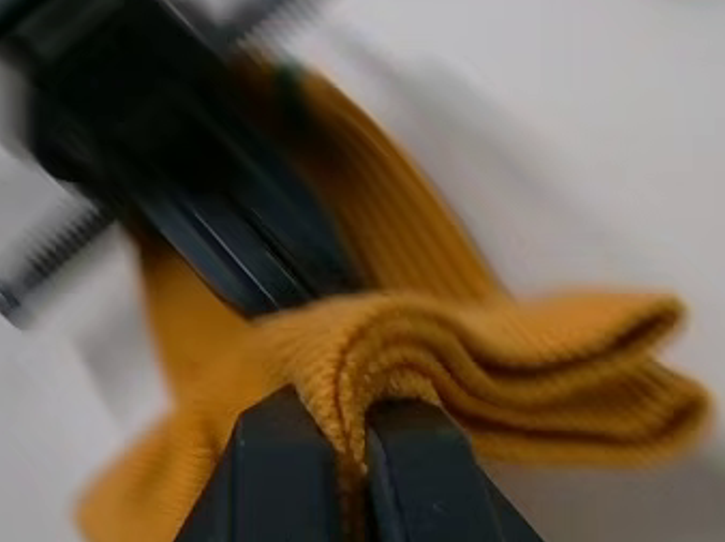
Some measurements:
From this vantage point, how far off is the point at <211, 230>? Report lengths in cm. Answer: Maybe 15.9 centimetres.
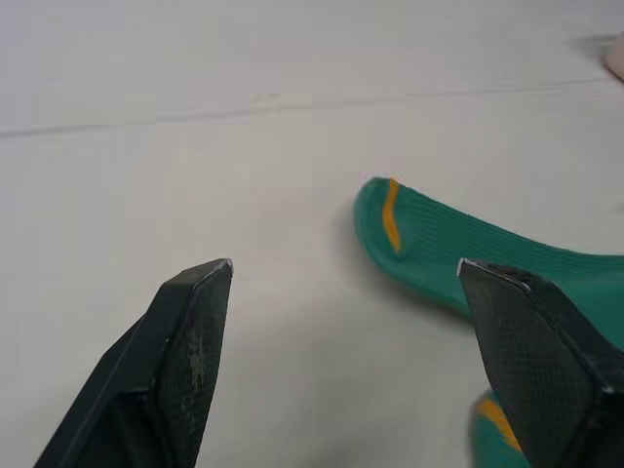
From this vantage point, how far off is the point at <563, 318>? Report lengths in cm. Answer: Maybe 6.6 centimetres.
